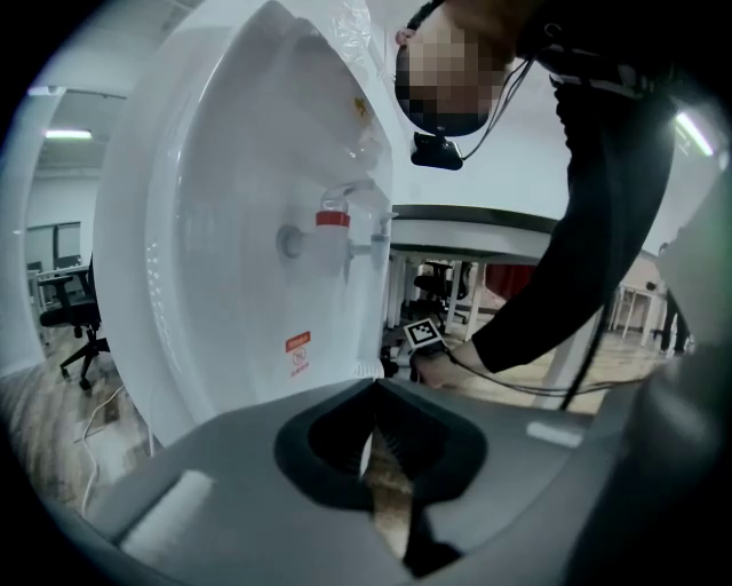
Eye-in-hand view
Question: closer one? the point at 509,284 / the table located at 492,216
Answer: the table located at 492,216

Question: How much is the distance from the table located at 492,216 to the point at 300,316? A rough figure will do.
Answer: ~32 cm

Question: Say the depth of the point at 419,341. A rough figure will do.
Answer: ~34 cm

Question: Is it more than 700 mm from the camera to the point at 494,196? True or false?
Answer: true

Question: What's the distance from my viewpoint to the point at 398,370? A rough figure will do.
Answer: ~33 cm

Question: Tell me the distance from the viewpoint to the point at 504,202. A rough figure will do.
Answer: ~161 cm

